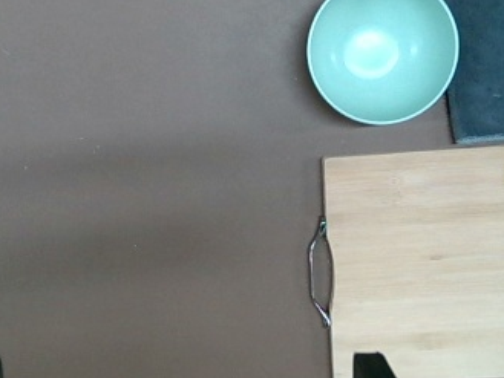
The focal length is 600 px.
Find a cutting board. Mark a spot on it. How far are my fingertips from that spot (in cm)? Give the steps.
Where the fingertips would meet: at (180, 363), depth ≈ 16.4 cm
Cutting board: at (452, 271), depth ≈ 58.2 cm
Forward = object depth - fingertip depth = 58.2 - 16.4 = 41.8 cm
Right of the fingertips ≈ 24.1 cm
Down from the fingertips ≈ 6.3 cm
Total distance = √(forward² + right² + down²) = √(41.8² + 24.1² + 6.3²) = 48.7 cm
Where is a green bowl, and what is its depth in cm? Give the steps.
Location: (385, 31)
Edge pixels: (307, 48), (457, 48)
Size in pixels = 457 - 307 = 150 px
Real size ≈ 13.2 cm
Distance = focal length · real size / size in pixels = 600 · 13.2 / 150 = 52.8 cm
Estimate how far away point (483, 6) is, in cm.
56.0
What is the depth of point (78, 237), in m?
0.608
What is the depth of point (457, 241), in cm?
57.8
